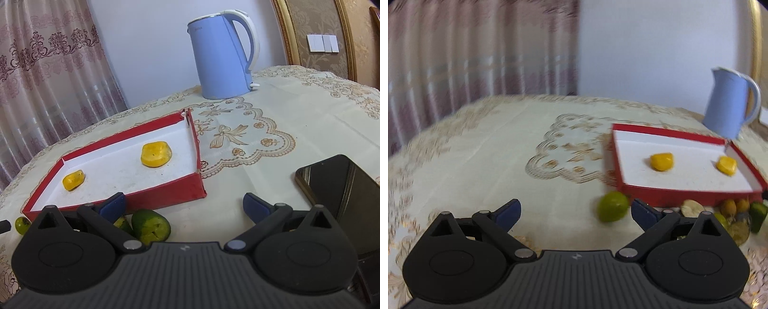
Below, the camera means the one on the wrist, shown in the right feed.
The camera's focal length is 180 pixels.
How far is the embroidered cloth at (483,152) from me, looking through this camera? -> about 12.1 inches
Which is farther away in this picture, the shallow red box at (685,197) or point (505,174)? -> point (505,174)
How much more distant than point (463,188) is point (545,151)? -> about 3.7 inches
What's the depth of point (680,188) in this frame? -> about 9.3 inches
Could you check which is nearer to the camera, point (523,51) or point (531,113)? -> point (531,113)
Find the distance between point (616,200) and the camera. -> about 7.1 inches
